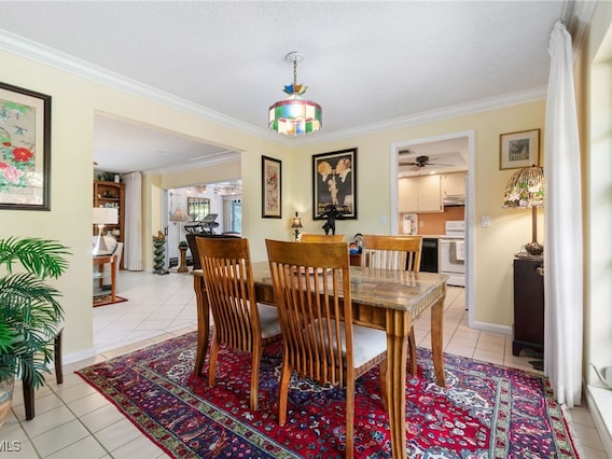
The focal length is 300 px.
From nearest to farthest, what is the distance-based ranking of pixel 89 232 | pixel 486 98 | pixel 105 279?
pixel 89 232 < pixel 486 98 < pixel 105 279

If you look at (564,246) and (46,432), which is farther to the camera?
(564,246)

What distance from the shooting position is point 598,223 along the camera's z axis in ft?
5.72

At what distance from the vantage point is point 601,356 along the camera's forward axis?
176 cm

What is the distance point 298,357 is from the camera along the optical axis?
153 centimetres

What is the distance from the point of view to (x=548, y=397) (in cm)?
189

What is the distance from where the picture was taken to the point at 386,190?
3859 mm

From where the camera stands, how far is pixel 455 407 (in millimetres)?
1760

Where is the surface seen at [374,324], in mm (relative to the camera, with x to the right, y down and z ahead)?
(300, 423, 1371)

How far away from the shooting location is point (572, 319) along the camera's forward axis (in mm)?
1784

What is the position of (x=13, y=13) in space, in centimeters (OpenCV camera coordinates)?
(-175, -129, 174)

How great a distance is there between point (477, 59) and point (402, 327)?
2221 mm

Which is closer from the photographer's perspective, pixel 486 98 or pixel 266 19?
pixel 266 19

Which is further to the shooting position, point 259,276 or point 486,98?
point 486,98

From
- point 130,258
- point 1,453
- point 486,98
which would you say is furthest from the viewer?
point 130,258

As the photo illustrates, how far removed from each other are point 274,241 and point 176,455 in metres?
1.06

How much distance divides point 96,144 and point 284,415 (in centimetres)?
491

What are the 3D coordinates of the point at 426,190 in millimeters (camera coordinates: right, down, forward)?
(2324, -766, 6069)

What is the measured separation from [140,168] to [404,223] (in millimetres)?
5875

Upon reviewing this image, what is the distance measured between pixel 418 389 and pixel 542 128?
2692mm

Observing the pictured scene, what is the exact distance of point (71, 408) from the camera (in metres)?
1.67

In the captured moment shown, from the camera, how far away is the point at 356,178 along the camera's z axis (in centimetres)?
408

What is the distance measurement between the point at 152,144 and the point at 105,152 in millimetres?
1108
